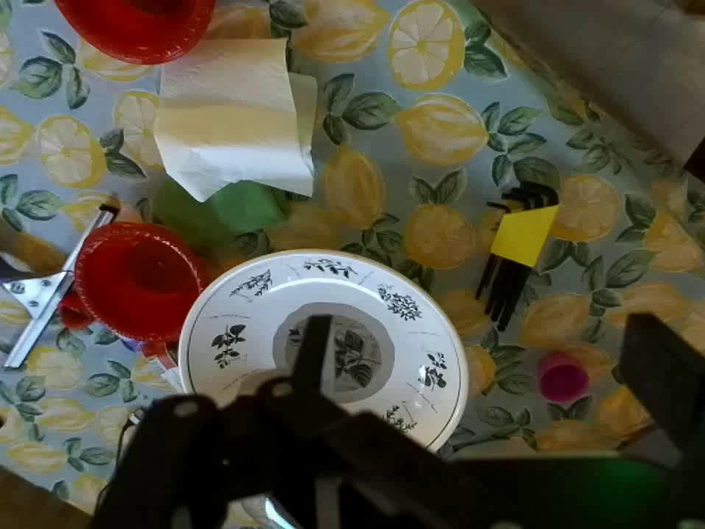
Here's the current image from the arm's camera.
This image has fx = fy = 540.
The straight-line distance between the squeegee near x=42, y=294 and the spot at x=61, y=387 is 16.7 cm.
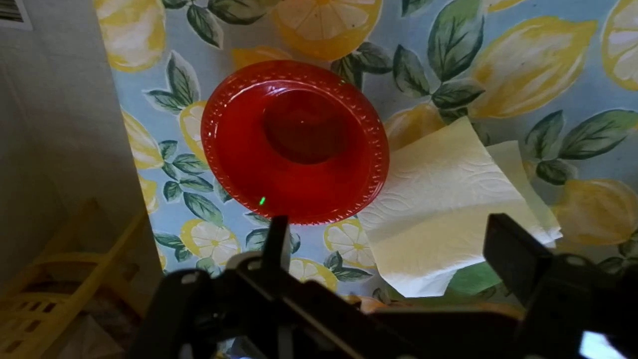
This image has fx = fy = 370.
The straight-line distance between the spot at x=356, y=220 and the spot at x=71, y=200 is 169.3 cm.
